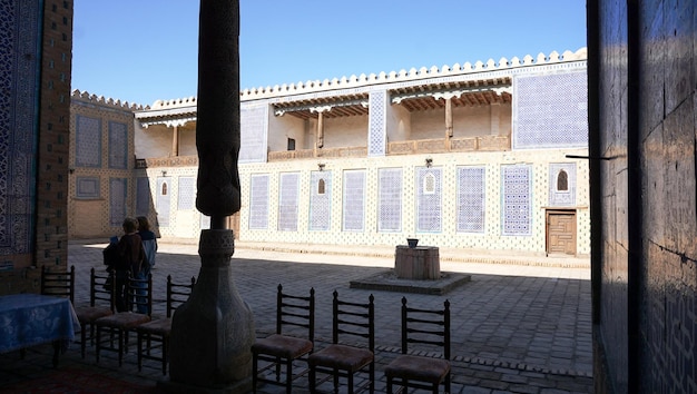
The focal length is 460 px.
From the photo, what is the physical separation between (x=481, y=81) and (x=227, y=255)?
13726mm

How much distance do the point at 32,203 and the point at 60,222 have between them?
40cm

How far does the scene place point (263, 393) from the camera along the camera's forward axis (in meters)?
3.43

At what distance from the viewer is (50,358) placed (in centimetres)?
418

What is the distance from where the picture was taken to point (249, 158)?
19391mm

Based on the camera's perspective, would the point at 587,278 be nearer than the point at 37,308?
No

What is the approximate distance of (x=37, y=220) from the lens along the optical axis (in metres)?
5.21

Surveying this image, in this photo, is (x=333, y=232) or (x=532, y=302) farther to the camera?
(x=333, y=232)

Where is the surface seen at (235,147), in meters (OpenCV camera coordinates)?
(-0.89, -0.39, 3.62)

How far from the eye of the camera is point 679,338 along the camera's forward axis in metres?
0.90

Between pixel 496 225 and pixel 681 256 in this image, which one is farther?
pixel 496 225

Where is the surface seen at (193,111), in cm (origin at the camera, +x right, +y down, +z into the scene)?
(-708, -388, 2088)

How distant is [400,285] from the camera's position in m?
8.38

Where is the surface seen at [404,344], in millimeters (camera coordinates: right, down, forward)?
(426, 1117, 3467)

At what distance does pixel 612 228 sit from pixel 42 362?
15.2 feet

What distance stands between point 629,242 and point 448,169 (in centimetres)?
1432

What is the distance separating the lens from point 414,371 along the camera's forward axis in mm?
2783

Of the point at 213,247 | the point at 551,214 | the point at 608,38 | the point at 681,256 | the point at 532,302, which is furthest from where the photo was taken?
the point at 551,214

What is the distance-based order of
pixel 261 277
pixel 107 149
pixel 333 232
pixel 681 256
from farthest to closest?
pixel 107 149 > pixel 333 232 > pixel 261 277 > pixel 681 256

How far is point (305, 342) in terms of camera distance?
11.4 feet

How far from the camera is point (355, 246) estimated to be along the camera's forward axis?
54.7 feet

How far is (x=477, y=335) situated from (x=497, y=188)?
33.8 feet

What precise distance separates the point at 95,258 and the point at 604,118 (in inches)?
541
